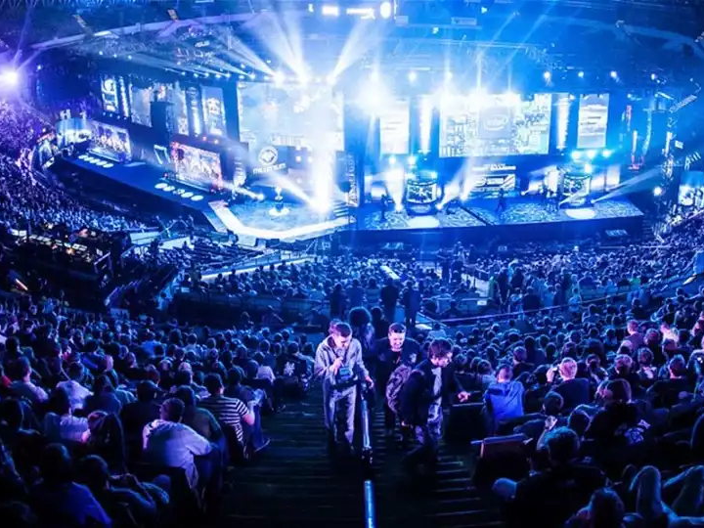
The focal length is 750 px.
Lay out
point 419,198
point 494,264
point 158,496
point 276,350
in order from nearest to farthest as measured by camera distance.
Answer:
1. point 158,496
2. point 276,350
3. point 494,264
4. point 419,198

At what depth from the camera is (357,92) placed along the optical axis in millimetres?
28739

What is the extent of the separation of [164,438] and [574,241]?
77.1ft

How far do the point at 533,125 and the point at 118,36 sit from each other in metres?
24.6

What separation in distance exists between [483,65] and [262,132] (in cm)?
1119

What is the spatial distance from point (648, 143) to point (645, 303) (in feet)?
60.3

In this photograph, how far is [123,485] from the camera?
513cm

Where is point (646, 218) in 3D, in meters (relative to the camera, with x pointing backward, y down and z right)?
(-28.27, -1.70, 11.04)

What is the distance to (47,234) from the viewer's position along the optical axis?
19.8 m

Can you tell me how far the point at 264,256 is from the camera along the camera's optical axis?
905 inches

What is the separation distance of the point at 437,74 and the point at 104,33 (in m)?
20.4

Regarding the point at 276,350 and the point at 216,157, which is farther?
the point at 216,157

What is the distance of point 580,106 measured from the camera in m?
29.4

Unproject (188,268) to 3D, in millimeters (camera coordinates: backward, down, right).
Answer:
(-19810, 116, -4329)

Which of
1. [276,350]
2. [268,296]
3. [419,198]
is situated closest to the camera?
[276,350]

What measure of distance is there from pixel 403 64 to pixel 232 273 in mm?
18495

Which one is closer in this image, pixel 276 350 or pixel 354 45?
pixel 276 350

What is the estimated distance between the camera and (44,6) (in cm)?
4314

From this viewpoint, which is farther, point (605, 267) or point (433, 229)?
point (433, 229)

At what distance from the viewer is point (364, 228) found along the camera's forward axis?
2659cm

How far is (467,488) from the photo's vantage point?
656cm

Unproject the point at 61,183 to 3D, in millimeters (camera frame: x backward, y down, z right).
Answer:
(-31919, -3441, -12411)

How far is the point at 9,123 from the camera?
34.0 meters
